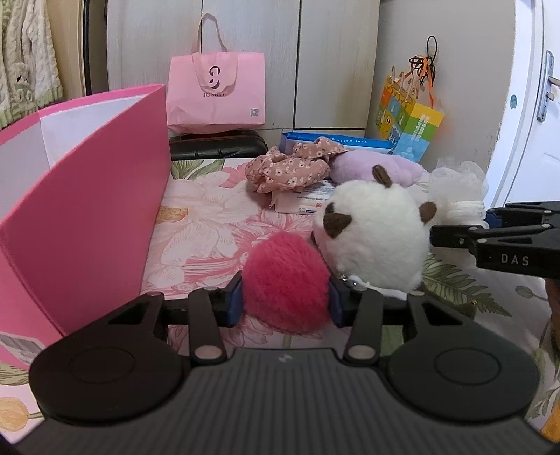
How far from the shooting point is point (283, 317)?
0.420 ft

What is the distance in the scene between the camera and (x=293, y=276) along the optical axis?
128mm

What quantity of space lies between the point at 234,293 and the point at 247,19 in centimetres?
92.9

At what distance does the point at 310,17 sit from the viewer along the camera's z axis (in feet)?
2.451

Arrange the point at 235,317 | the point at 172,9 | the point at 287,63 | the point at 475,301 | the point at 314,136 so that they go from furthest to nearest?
the point at 287,63, the point at 172,9, the point at 314,136, the point at 475,301, the point at 235,317

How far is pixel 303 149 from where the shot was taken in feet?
0.749

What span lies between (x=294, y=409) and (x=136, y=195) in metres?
0.173

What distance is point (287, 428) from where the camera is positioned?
3.6cm

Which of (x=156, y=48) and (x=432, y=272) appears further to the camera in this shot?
(x=156, y=48)

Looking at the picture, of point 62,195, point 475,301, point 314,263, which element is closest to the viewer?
point 62,195

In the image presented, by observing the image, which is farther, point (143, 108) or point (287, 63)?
point (287, 63)

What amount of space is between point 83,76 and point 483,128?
1378 millimetres

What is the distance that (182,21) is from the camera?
64.7 cm

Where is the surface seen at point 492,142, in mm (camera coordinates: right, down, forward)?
(518, -181, 472)

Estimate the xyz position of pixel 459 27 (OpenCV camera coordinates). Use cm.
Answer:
(50.6, -54.2, 46.6)

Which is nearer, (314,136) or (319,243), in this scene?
(319,243)

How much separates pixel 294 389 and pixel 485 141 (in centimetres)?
71.6

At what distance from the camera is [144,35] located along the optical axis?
24.88 inches

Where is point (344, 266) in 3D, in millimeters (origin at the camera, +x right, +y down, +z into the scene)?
(36, 30, 151)

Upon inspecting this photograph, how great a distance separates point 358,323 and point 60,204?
113 mm

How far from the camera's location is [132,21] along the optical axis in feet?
1.923

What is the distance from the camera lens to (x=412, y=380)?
4.5cm

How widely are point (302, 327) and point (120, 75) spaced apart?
3.188 ft
